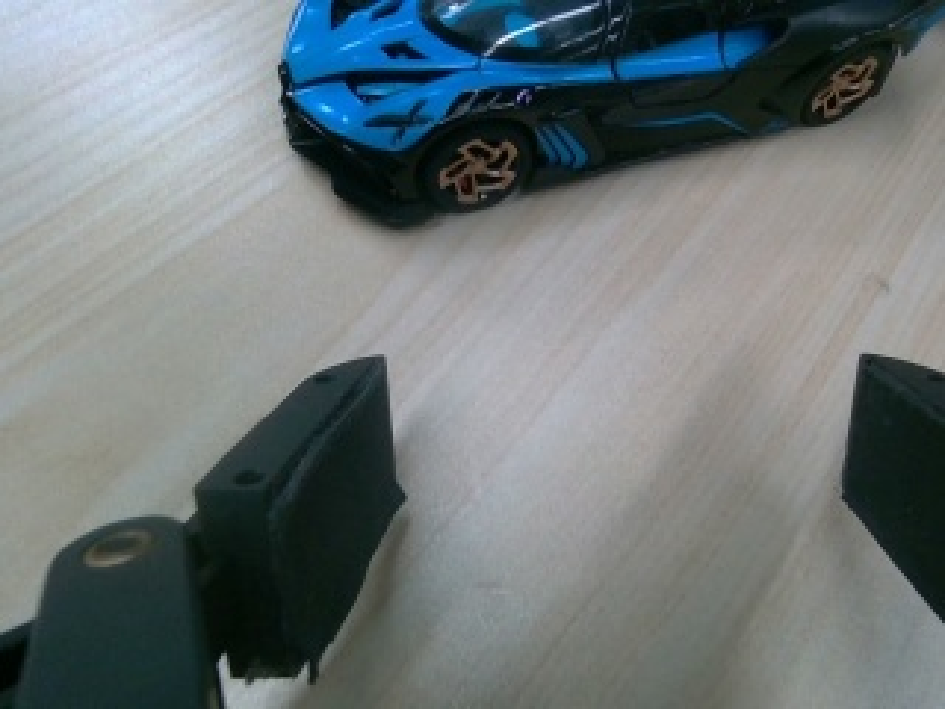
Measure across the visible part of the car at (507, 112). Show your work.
Physical size ~ 13.1 cm
Edge pixels: (284, 112), (849, 112)
Size in the image = 849 - 284 = 565 px
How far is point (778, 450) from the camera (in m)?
0.119
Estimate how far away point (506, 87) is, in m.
0.123
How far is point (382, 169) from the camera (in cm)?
12.4
